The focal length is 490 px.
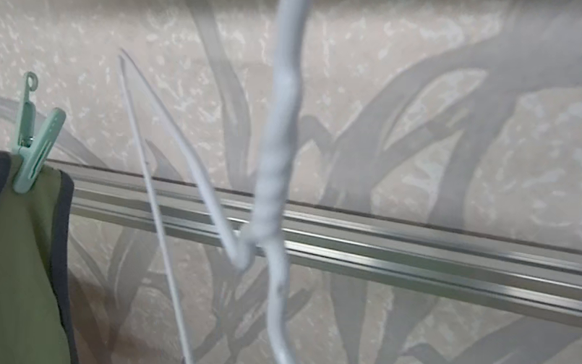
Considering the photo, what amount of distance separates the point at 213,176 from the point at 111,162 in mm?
107

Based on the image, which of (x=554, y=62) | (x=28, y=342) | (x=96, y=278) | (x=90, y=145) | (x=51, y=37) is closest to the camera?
(x=554, y=62)

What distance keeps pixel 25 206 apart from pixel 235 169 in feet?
0.52

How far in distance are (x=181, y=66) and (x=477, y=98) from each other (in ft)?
0.70

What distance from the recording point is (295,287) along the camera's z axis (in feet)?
1.46

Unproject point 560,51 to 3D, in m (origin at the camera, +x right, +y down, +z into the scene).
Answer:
(0.152, -0.071, 0.286)

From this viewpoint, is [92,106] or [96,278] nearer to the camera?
[92,106]

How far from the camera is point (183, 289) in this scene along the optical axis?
497 mm

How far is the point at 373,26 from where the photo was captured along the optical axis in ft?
1.02

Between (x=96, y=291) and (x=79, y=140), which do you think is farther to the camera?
(x=96, y=291)

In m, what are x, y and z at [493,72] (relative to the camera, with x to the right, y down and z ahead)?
(0.121, -0.064, 0.302)

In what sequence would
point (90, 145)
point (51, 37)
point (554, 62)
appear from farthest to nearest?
1. point (90, 145)
2. point (51, 37)
3. point (554, 62)

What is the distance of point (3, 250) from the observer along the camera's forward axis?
30.6 cm

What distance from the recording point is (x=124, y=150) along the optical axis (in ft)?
1.42

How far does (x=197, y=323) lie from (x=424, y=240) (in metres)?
0.27

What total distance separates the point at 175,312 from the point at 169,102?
0.23m

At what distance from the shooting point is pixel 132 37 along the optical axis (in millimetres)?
371

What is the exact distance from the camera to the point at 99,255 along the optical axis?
51.5cm

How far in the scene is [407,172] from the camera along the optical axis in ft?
1.16

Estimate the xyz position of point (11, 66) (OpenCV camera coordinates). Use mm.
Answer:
(-261, -101, 426)

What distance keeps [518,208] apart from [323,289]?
0.17m

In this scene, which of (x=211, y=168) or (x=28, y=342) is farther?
(x=211, y=168)

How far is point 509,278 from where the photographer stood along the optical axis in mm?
329
